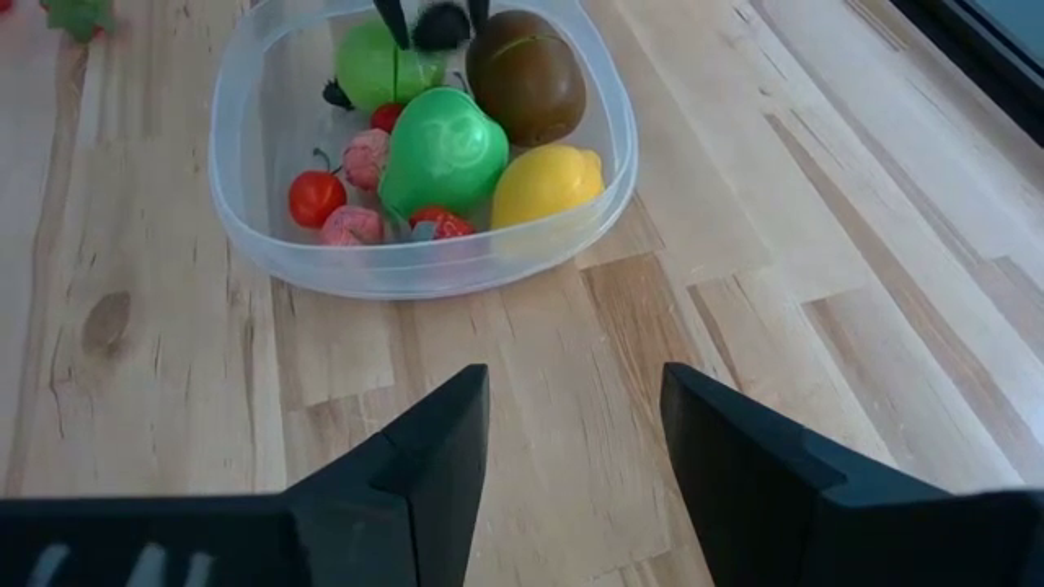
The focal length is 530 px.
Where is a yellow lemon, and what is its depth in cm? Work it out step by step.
Location: (548, 181)
Opposite edges: (495, 195), (601, 165)
Size in pixels = √((601 − 495)² + (195 − 165)²) = 110 px
True size ≈ 4.5 cm
Distance = focal length × true size / size in pixels = 530 × 4.5 / 110 = 21.7 cm
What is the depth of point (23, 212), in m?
0.24
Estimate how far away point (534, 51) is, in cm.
23.0
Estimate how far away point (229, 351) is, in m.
0.21
